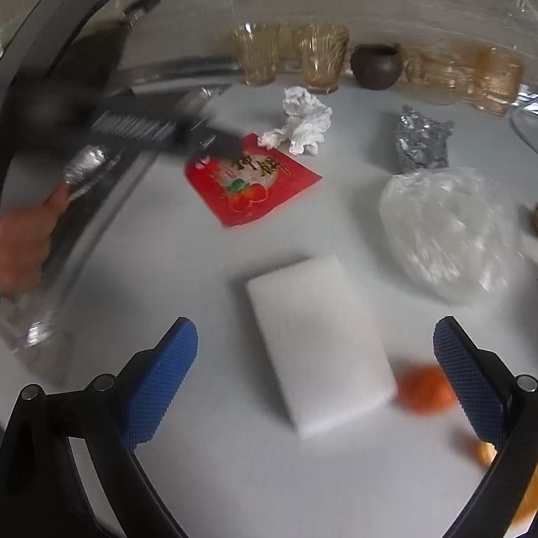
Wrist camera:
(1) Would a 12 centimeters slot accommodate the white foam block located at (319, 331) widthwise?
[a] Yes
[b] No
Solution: a
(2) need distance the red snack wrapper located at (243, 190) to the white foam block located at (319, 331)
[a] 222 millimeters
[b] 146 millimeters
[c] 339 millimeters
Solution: b
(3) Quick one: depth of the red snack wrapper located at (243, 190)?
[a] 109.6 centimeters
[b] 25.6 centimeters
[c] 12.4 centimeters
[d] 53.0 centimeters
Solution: b
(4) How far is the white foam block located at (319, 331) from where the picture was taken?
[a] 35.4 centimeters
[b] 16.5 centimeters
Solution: b
